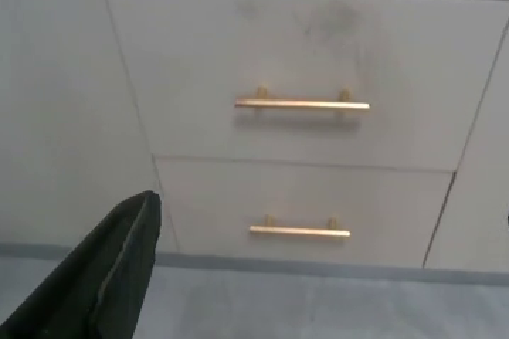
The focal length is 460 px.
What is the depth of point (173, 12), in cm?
46.0
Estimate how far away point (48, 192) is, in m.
0.680
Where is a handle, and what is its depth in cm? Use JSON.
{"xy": [260, 101], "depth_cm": 52.6}
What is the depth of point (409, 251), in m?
0.755
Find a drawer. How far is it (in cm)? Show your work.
Position in the image: (216, 41)
Opposite edges: (128, 68), (482, 86)
Size in pixels = √((482 - 128)² + (86 - 68)²) = 354 px
Actual size ≈ 39.3 cm
Distance = focal length × actual size / size in pixels = 460 × 39.3 / 354 = 51.1 cm
